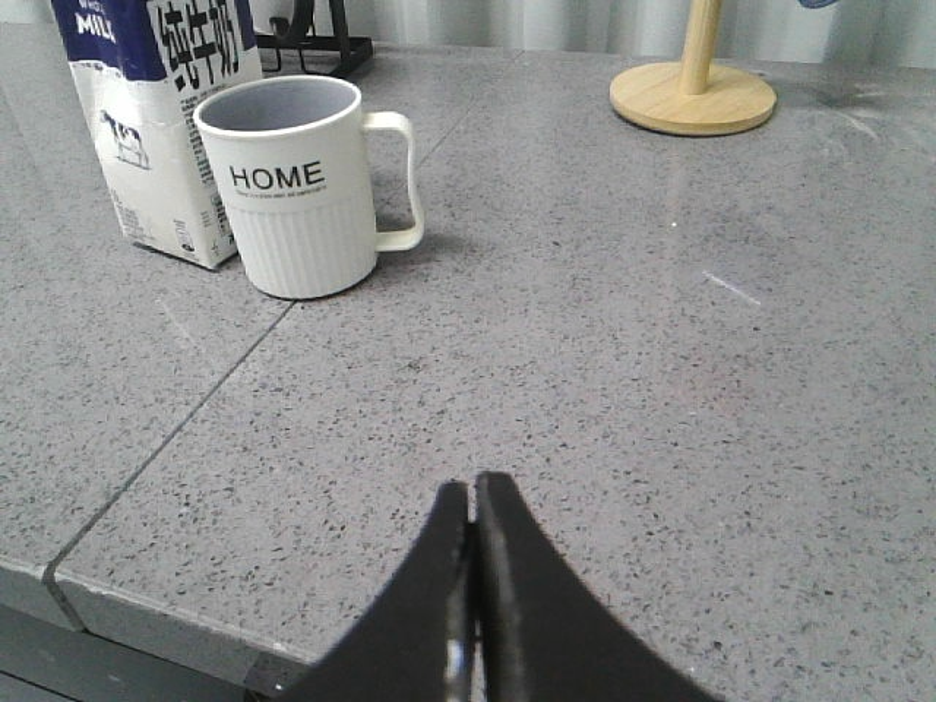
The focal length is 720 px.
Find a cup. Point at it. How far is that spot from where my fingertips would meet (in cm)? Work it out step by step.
Where the fingertips would meet: pixel (482, 531), depth ≈ 11.7 cm
Cup: pixel (281, 138), depth ≈ 33.1 cm
Ahead = object depth - fingertip depth = 33.1 - 11.7 = 21.4 cm
Right of the fingertips ≈ -8.6 cm
Down from the fingertips ≈ -12.1 cm
Distance = sqrt(ahead^2 + right^2 + down^2) = sqrt(21.4^2 + (-8.6)^2 + (-12.1)^2) = 26.0 cm
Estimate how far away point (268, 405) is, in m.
0.329
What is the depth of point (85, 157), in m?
0.562
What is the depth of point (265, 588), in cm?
25.5
